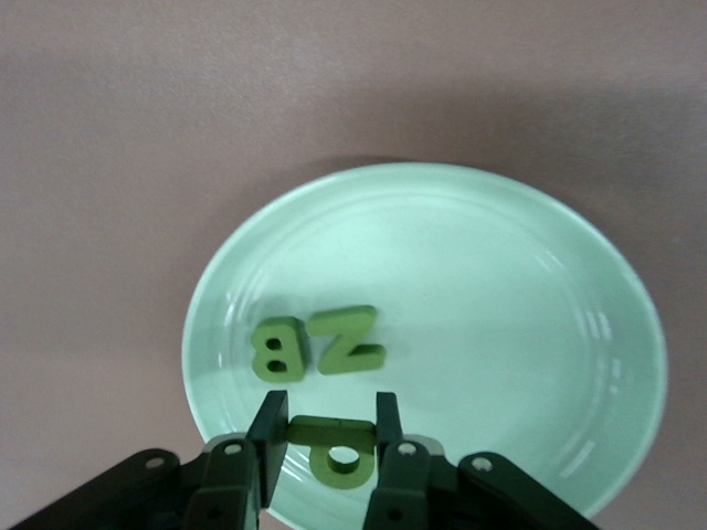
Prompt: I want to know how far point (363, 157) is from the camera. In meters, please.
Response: Estimated at 0.174 meters.

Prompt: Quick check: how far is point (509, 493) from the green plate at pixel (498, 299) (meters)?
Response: Best guess: 0.099 meters.

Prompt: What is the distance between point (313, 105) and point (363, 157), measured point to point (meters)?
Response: That's roughly 0.028 meters.

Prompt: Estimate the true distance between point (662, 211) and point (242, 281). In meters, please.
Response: It comes to 0.174 meters.

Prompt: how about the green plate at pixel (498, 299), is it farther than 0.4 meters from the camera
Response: No

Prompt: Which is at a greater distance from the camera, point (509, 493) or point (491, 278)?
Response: Point (491, 278) is farther.

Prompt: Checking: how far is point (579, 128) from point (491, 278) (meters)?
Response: 0.067 meters or so.

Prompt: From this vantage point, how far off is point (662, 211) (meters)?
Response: 0.167 meters or so.

